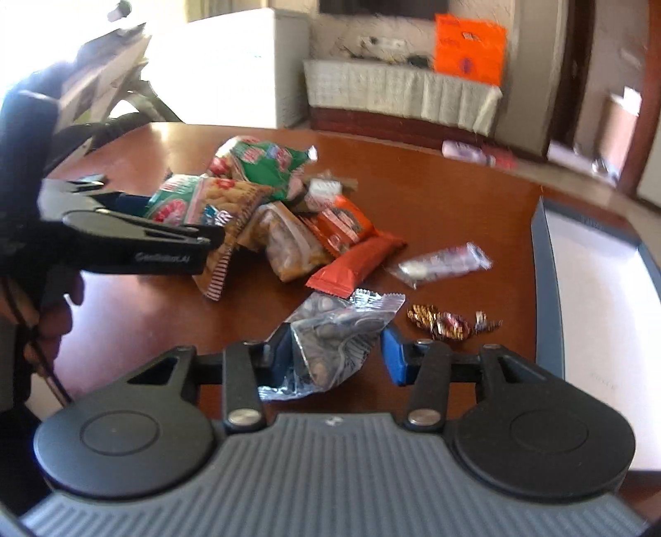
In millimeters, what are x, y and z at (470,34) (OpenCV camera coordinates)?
(751, -1242, 1271)

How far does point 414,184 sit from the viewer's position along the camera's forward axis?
40.5 cm

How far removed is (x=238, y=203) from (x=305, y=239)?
64 mm

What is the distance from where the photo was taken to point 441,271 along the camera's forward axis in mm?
265

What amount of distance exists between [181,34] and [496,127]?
2.433 meters

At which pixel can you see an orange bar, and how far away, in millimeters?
(355, 264), 218 millimeters

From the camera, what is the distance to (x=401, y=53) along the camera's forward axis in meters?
1.863

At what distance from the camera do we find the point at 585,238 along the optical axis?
0.280 meters

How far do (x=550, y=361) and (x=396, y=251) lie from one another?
17.2 cm

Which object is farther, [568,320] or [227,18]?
[227,18]

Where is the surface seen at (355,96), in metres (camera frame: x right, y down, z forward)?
(0.115, -1.026, 1.808)

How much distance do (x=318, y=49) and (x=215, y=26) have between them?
2.830 feet

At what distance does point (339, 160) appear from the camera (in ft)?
1.512

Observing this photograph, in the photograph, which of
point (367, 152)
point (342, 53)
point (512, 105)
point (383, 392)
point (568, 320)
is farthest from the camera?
point (342, 53)

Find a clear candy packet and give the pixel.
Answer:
(446, 264)

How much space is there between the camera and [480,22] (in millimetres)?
1184

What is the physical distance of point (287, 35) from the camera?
1610 millimetres

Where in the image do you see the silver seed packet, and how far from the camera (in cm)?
(335, 339), 12.4 cm

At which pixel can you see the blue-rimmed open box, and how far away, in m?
(550, 289), 0.210 m

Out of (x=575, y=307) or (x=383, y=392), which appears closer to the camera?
(x=383, y=392)

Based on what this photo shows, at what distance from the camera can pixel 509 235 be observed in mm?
318
